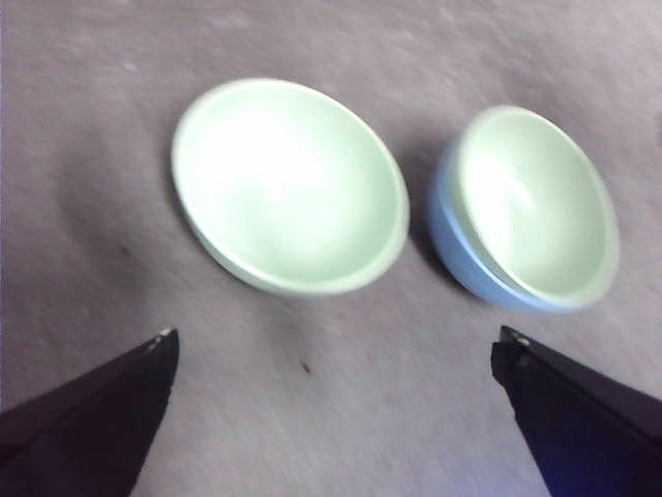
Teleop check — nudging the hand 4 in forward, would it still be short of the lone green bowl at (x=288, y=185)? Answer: yes
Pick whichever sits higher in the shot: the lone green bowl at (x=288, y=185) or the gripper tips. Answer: the lone green bowl at (x=288, y=185)
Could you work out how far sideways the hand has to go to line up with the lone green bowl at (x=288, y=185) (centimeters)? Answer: 3.5 left
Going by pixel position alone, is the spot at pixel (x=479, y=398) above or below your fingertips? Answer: below
